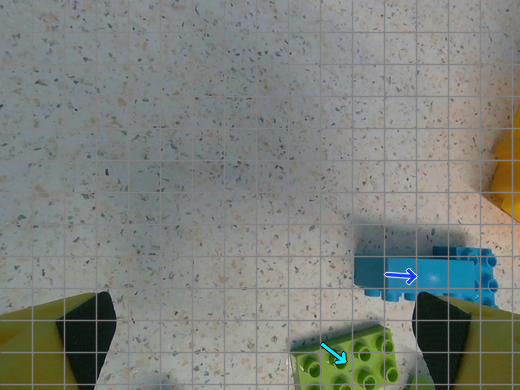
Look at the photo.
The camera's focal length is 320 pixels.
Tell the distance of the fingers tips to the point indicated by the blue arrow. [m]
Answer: 0.119
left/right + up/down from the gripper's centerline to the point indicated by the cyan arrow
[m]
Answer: right: 0.045, down: 0.090
